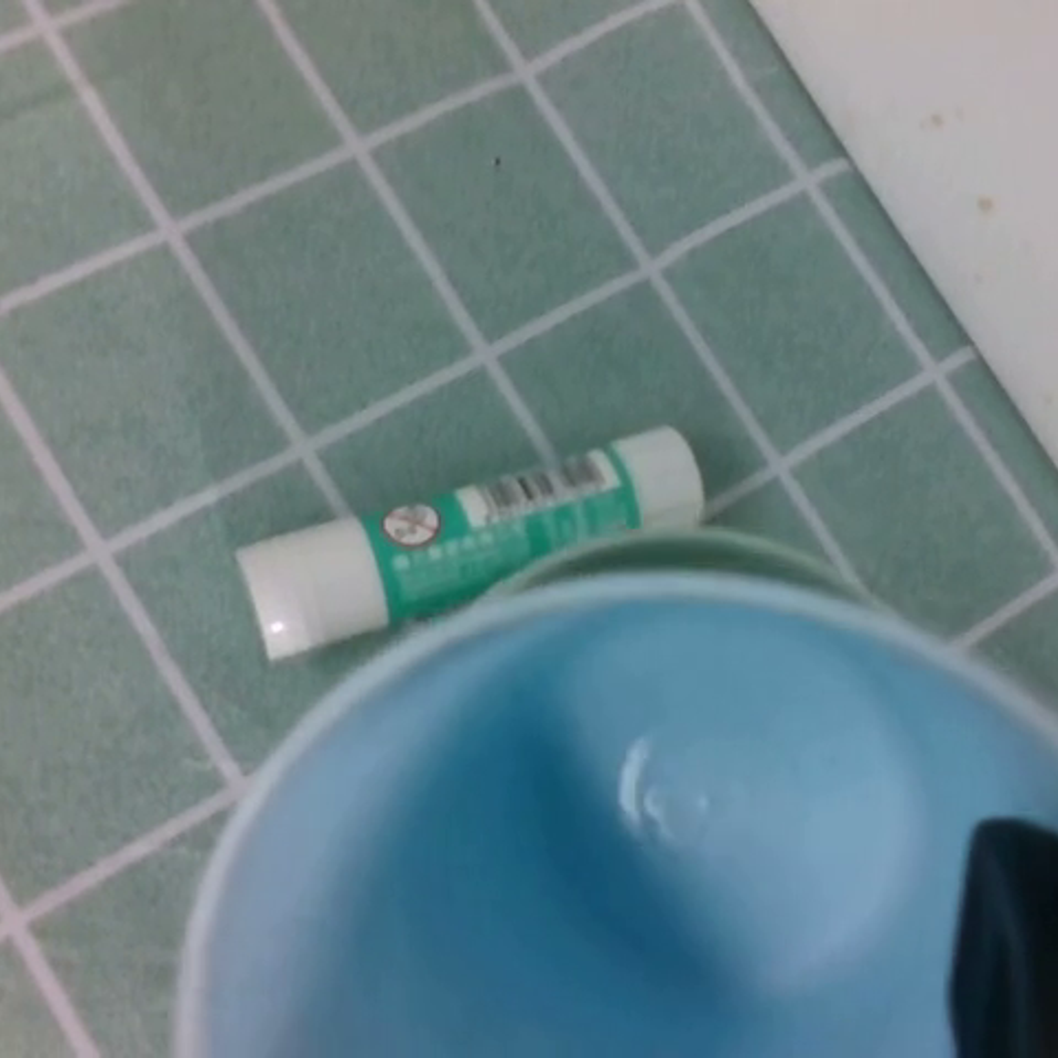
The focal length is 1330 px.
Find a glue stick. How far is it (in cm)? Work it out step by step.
Location: (331, 583)
Opposite edges: (253, 605), (698, 475)
Span in pixels = √((698 - 253)² + (605 - 475)²) = 464 px
True span ≈ 8.6 cm
Depth = focal length · true span / span in pixels = 1330 · 8.6 / 464 = 24.7 cm
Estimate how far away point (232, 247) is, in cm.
26.0
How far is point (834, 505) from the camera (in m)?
0.273
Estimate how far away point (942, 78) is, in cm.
25.9
